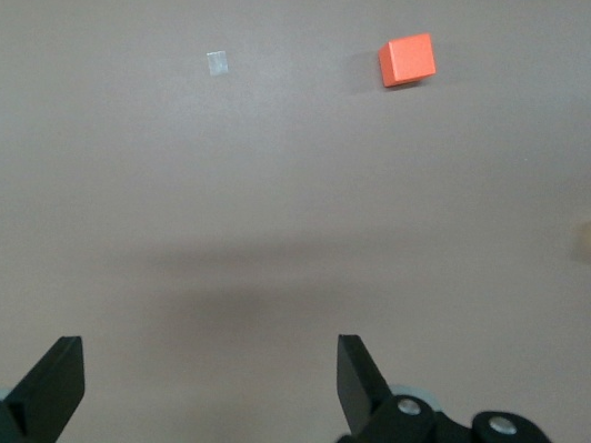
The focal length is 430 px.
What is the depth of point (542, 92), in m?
0.551
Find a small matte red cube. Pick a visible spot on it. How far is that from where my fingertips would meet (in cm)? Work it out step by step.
Where the fingertips would meet: pixel (211, 344), depth ~ 16.4 cm
Small matte red cube: pixel (407, 59), depth ~ 51.3 cm
Forward = object depth - fingertip depth = 51.3 - 16.4 = 34.9 cm
Right of the fingertips ~ 21.2 cm
Down from the fingertips ~ -20.8 cm
Distance = sqrt(forward**2 + right**2 + down**2) = sqrt(34.9**2 + 21.2**2 + (-20.8)**2) = 45.8 cm
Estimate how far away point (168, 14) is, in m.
0.565
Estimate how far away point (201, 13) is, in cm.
56.3
